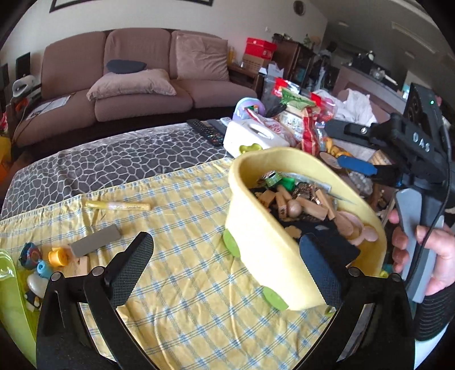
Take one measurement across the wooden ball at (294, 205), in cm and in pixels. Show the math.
True size ≈ 2.3 cm
Edges: (294, 199), (294, 217)
Apparent size = 217 - 199 = 18 px
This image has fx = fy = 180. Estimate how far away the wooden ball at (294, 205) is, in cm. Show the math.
Distance from the camera = focal length * true size / apparent size = 180 * 2.3 / 18 = 23.0 cm
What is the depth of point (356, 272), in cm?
6.0
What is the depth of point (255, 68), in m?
1.771
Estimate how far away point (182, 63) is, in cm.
126.0
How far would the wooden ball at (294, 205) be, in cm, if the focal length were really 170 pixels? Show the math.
Distance from the camera = focal length * true size / apparent size = 170 * 2.3 / 18 = 21.7 cm
